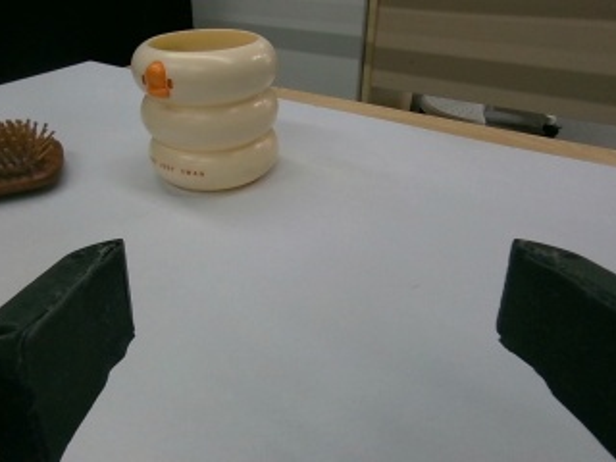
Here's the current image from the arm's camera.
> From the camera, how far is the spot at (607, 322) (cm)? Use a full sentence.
The spot at (607, 322) appears at a camera distance of 7.3 cm.
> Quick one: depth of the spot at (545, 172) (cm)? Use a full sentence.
From where the picture was taken, the spot at (545, 172) is about 34.5 cm away.
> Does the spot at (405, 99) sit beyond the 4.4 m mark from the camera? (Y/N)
N
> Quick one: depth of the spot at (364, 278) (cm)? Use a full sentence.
From where the picture was taken, the spot at (364, 278) is about 23.7 cm away.
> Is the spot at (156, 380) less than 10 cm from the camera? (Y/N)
N
